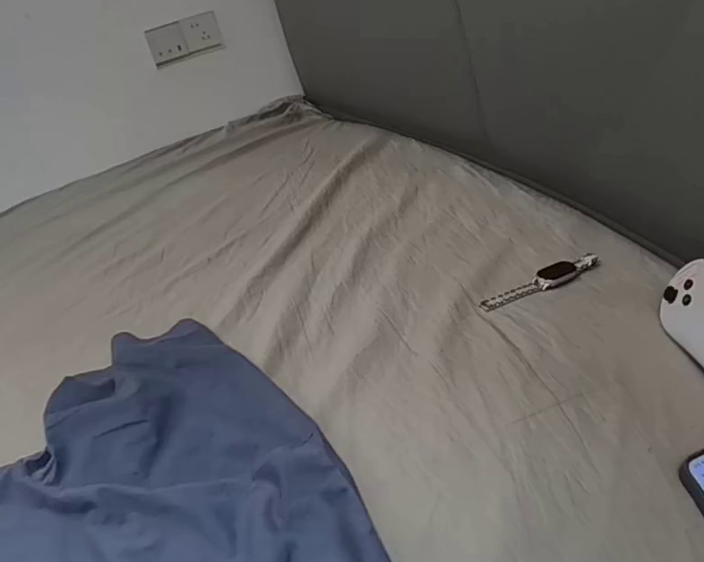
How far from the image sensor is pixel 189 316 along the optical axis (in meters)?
0.483

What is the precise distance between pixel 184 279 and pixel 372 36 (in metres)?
0.549

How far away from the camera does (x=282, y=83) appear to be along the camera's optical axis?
50.53 inches

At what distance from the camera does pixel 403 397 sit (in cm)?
35.2

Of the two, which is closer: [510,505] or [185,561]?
[185,561]

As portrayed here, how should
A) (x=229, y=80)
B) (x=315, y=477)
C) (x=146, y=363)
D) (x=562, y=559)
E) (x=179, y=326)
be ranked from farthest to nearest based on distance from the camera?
(x=229, y=80) → (x=179, y=326) → (x=146, y=363) → (x=315, y=477) → (x=562, y=559)

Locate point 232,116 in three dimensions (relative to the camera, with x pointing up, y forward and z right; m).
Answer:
(0.434, 1.271, -0.285)

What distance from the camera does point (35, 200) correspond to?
3.570ft

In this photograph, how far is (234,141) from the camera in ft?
3.565

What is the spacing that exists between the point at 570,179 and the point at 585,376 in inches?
11.05

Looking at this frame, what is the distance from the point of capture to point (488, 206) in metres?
0.609

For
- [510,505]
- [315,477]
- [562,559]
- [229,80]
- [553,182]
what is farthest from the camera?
[229,80]

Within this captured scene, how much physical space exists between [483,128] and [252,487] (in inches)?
21.90

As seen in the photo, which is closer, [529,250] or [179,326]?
[179,326]

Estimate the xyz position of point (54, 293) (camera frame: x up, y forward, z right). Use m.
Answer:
(-0.005, 0.593, -0.389)

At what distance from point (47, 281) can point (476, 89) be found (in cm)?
64.2

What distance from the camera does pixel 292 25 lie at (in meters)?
1.122

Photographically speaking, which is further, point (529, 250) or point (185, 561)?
point (529, 250)

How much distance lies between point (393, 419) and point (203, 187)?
0.631m

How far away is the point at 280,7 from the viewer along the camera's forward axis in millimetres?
1135

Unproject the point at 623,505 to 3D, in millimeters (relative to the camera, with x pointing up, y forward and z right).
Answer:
(-116, 258, 167)

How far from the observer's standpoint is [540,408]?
329mm

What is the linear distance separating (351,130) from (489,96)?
0.427 m
